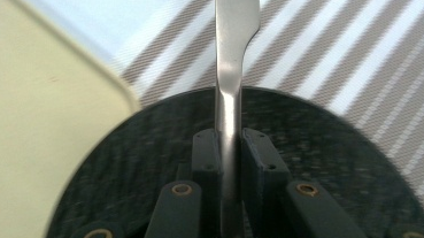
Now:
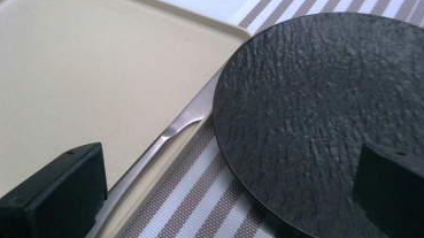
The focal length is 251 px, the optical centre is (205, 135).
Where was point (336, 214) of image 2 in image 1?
out of view
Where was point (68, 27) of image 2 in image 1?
out of view
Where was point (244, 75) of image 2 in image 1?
[102, 187]
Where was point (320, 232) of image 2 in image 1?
out of view
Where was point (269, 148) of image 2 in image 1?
out of view
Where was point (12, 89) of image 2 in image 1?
out of view
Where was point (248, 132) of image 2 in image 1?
out of view
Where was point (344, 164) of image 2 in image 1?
out of view
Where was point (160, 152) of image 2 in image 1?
out of view
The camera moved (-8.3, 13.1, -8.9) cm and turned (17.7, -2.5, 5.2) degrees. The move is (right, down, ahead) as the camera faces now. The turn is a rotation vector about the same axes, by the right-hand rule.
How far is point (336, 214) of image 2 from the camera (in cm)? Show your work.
In image 1: out of view, so can't triangulate
Depth by eye: about 15.9 cm
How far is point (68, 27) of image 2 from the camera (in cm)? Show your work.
In image 1: out of view, so can't triangulate
Depth by eye: about 31.3 cm
